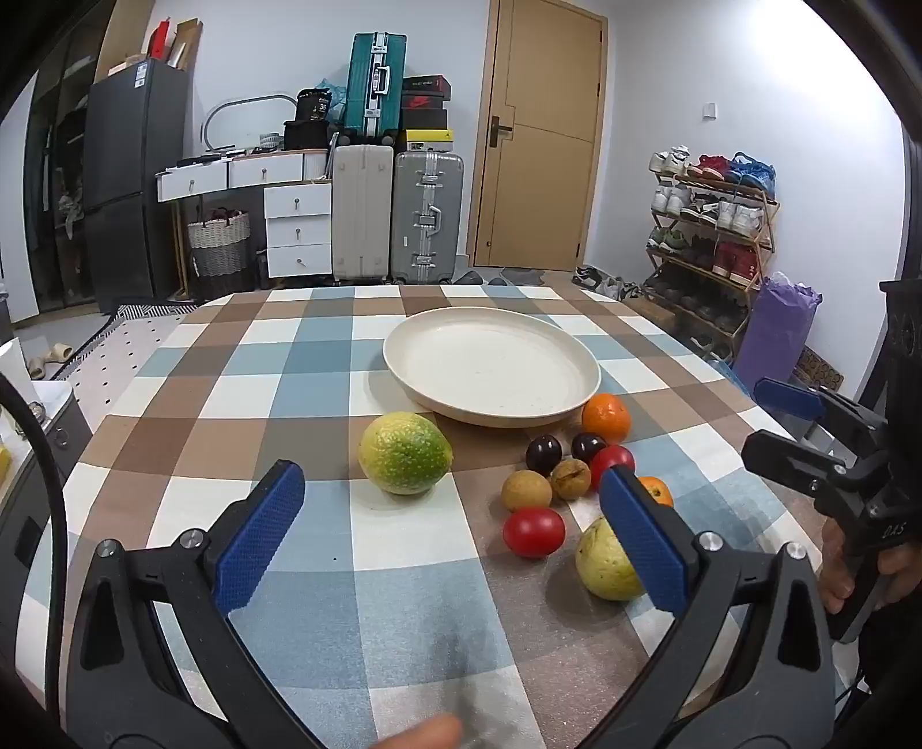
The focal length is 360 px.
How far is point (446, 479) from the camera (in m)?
0.246
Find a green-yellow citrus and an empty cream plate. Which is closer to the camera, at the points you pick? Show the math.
Green-yellow citrus: pixel (404, 454), depth ~ 20.4 cm
Empty cream plate: pixel (490, 369), depth ~ 37.8 cm
Compare the depths: 20.4 < 37.8
Answer: green-yellow citrus
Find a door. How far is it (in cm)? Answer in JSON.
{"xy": [541, 133], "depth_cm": 227.1}
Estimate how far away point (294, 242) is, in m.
1.877
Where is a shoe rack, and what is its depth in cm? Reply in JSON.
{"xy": [709, 231], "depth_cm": 143.9}
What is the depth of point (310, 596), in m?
0.159
